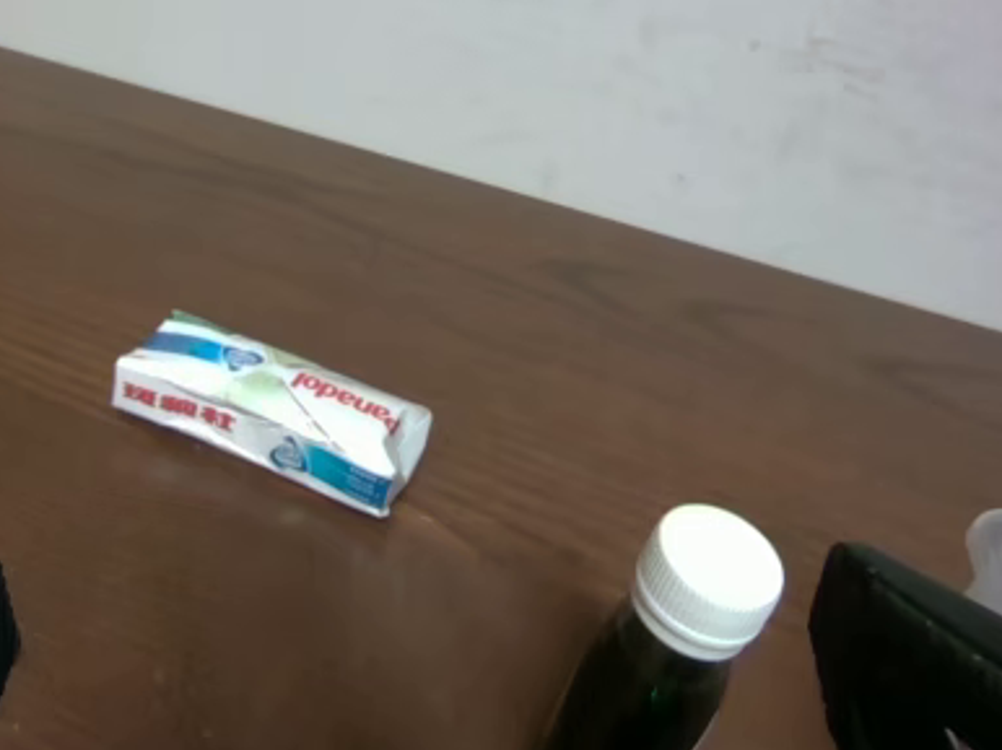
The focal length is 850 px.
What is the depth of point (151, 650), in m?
0.266
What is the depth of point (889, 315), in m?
0.557
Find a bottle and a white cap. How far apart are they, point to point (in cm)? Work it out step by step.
Bottle: pixel (650, 681), depth ≈ 19.1 cm
White cap: pixel (707, 574), depth ≈ 18.3 cm
Difference in the image plane ≈ 2.9 cm
Depth difference = 19.1 - 18.3 = 0.8 cm
Distance = √(difference in the image plane² + depth difference²) = √(2.9² + 0.8²) = 3.0 cm
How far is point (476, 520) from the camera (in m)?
0.338
